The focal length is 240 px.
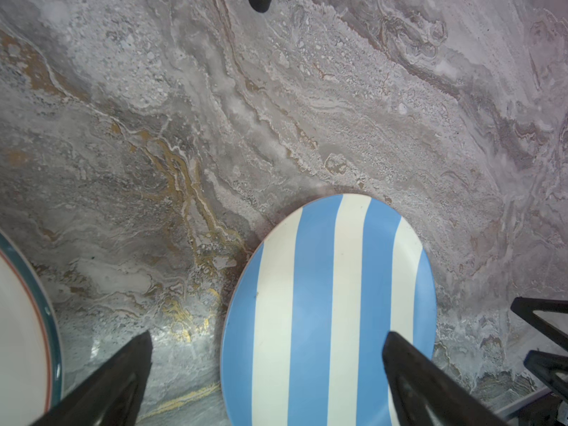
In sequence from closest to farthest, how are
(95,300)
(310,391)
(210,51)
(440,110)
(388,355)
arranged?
(388,355)
(95,300)
(210,51)
(310,391)
(440,110)

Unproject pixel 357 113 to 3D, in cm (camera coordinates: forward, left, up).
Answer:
(20.9, -6.2, 8.0)

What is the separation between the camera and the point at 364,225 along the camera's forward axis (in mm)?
206

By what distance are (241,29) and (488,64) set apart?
30.2 centimetres

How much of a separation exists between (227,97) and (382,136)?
14.3cm

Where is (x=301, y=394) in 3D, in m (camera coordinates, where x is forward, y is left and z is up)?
(0.182, -0.012, -0.126)

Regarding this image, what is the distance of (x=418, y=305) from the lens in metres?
0.235

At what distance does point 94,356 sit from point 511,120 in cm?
47.0

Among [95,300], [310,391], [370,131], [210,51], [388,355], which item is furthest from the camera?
[370,131]

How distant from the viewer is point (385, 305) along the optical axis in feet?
0.718

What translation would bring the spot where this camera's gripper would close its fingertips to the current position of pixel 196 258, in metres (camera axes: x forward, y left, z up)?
(0.056, 0.049, 0.022)

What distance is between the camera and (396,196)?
23.0cm

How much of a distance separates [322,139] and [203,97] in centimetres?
9.4

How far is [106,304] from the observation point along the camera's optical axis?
12.9 cm

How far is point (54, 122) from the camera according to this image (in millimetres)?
117

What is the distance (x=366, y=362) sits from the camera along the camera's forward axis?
20.9 cm

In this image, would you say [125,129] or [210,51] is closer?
[125,129]

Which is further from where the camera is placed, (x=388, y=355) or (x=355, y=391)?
(x=355, y=391)

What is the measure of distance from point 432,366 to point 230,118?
0.156 m

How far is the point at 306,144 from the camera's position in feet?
0.612

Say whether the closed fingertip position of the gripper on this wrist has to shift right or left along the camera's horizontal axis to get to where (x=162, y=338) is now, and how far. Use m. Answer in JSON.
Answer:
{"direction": "left", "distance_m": 0.067}

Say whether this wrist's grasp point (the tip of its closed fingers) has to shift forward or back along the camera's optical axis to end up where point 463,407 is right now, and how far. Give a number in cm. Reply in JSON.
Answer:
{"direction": "back", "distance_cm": 3.0}

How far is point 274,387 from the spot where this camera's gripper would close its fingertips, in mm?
102

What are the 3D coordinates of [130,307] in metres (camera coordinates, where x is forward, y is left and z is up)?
(0.134, 0.090, -0.052)

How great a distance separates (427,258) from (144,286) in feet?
0.766

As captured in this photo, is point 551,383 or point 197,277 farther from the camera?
point 551,383

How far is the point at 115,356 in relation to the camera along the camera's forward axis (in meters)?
0.074
